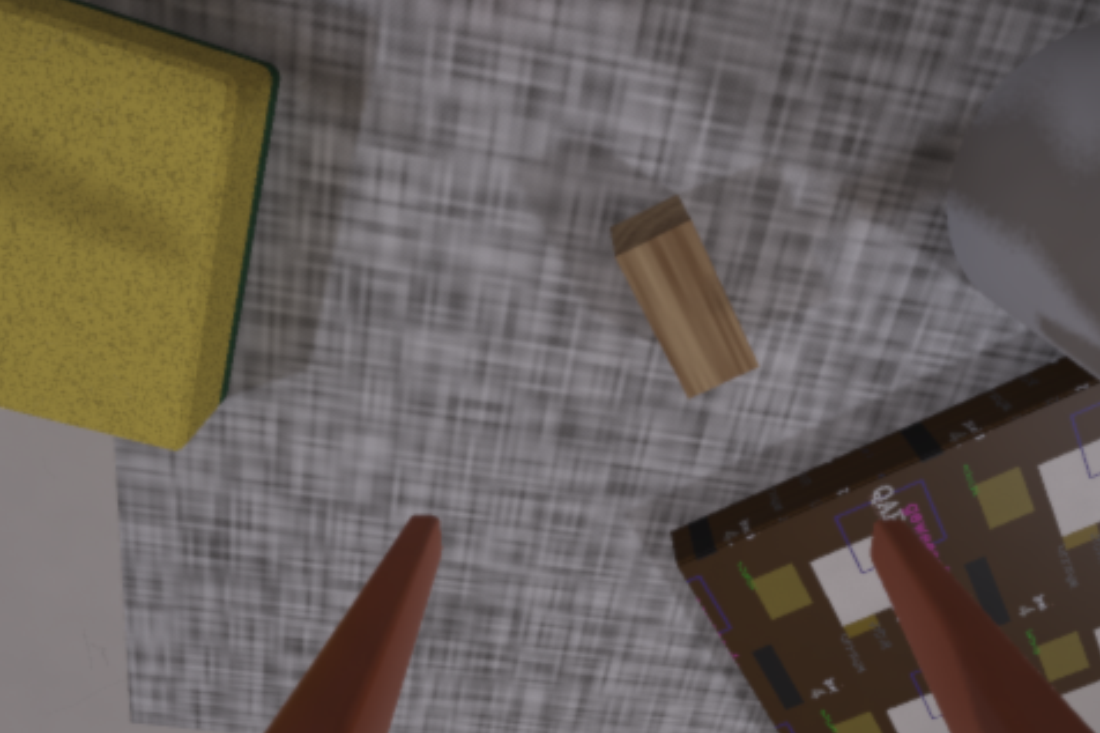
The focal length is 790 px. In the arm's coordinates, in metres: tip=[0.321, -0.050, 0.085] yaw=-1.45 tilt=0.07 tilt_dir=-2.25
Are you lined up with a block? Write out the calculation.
Block: pixel (682, 297)
Going straight down, the gripper lands at: (624, 334)
Error right in the image: about 0.014 m
Error up in the image: about 0.024 m
Image right, in the arm's axes = (cos(yaw), sin(yaw)) = (cos(-1.45), sin(-1.45)) = (0.121, -0.993)
Image up, in the arm's axes = (-sin(yaw), cos(yaw)) = (0.993, 0.121)
Move = error right * image right + error up * image up = 0.014 * (0.121, -0.993) + 0.024 * (0.993, 0.121) = (0.026, -0.011) m
New position = tip + move = (0.321, -0.050) + (0.026, -0.011) = (0.347, -0.061) m
Distance to move = sqrt(0.026^2 + (-0.011)^2) = 0.028 m
Lined up (within 0.02 m)? 0.028 >= 0.02, so no
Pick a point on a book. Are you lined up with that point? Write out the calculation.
Book: pixel (1013, 521)
Going straight down, the gripper lands at: (624, 334)
Error right in the image: about 0.132 m
Error up in the image: about -0.061 m
Image right, in the arm's axes = (cos(yaw), sin(yaw)) = (cos(-1.45), sin(-1.45)) = (0.121, -0.993)
Image up, in the arm's axes = (-sin(yaw), cos(yaw)) = (0.993, 0.121)
Move = error right * image right + error up * image up = 0.132 * (0.121, -0.993) + (-0.061) * (0.993, 0.121) = (-0.045, -0.138) m
New position = tip + move = (0.321, -0.050) + (-0.045, -0.138) = (0.276, -0.188) m
Distance to move = sqrt((-0.045)^2 + (-0.138)^2) = 0.145 m
Lined up (within 0.02 m)? 0.145 >= 0.02, so no
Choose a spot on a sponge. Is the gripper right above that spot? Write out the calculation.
Sponge: pixel (102, 211)
Going straight down, the gripper lands at: (624, 334)
Error right in the image: about -0.133 m
Error up in the image: about 0.048 m
Image right, in the arm's axes = (cos(yaw), sin(yaw)) = (cos(-1.45), sin(-1.45)) = (0.121, -0.993)
Image up, in the arm's axes = (-sin(yaw), cos(yaw)) = (0.993, 0.121)
Move = error right * image right + error up * image up = -0.133 * (0.121, -0.993) + 0.048 * (0.993, 0.121) = (0.032, 0.138) m
New position = tip + move = (0.321, -0.050) + (0.032, 0.138) = (0.353, 0.088) m
Distance to move = sqrt(0.032^2 + 0.138^2) = 0.142 m
Lined up (within 0.02 m)? 0.142 >= 0.02, so no
